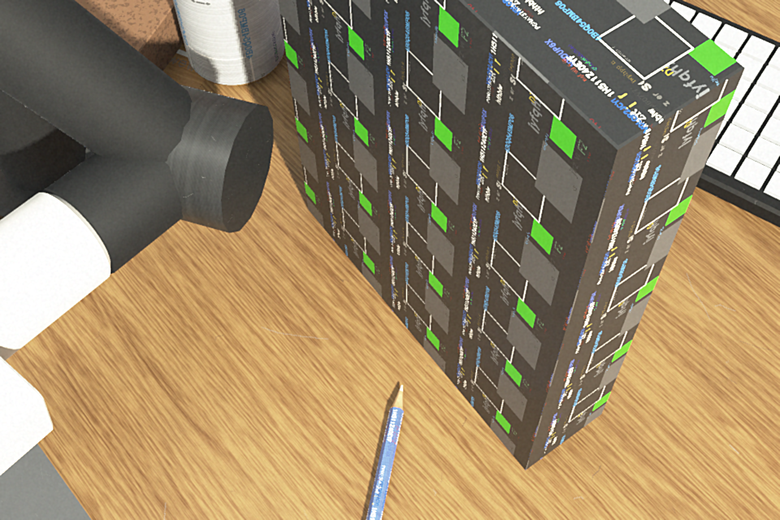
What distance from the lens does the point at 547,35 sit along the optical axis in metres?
0.337

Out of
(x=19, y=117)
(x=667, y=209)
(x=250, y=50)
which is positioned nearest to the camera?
(x=667, y=209)

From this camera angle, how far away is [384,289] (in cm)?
59.7

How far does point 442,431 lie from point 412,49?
0.804 ft

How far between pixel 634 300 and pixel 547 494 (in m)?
0.150

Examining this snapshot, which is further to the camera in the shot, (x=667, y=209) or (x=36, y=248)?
(x=36, y=248)

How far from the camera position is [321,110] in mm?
523

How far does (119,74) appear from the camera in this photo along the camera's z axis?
47.1 centimetres

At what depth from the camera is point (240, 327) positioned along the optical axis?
1.978ft

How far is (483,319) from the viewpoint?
48.7 centimetres

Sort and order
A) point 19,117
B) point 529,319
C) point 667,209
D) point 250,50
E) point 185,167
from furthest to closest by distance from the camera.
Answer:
point 250,50
point 19,117
point 185,167
point 529,319
point 667,209

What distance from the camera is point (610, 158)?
0.320m

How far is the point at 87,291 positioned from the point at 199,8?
221mm

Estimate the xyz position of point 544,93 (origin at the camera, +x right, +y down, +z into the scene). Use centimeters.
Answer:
(4.9, -5.3, 33.2)

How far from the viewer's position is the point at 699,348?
59.2 cm

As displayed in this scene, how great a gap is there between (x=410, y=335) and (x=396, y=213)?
11.0cm

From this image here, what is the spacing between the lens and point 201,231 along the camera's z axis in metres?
0.637

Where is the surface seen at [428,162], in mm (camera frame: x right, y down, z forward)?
(16, -41, 443)

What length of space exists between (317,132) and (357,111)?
7.1 centimetres

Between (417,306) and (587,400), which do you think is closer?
(587,400)

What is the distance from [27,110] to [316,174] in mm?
159

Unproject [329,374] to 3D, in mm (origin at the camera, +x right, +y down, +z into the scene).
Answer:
(-34, 65, 587)
